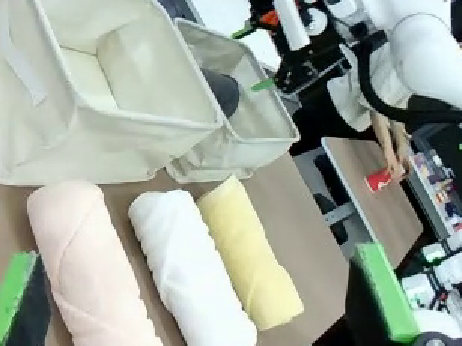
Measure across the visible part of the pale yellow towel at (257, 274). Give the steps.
True span ≈ 20.8 cm
Edge pixels: (214, 189), (283, 324)
Span in pixels = √((283 - 214)² + (324 - 189)²) = 152 px
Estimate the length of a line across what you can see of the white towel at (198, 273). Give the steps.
True span ≈ 7.7 cm
Edge pixels: (160, 292), (221, 263)
Span in pixels = √((221 - 160)² + (292 - 263)²) = 68 px
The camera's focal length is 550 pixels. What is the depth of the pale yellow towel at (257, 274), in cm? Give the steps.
Distance = focal length × true span / span in pixels = 550 × 20.8 / 152 = 75.3 cm
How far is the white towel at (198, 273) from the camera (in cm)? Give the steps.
Distance = focal length × true span / span in pixels = 550 × 7.7 / 68 = 62.3 cm
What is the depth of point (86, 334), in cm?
44.0
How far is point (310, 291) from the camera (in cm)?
93.5
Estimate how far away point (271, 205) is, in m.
1.006
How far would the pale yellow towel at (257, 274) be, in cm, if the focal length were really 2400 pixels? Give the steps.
Distance = focal length × true span / span in pixels = 2400 × 20.8 / 152 = 328.4 cm
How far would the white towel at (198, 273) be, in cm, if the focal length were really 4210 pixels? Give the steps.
Distance = focal length × true span / span in pixels = 4210 × 7.7 / 68 = 476.7 cm
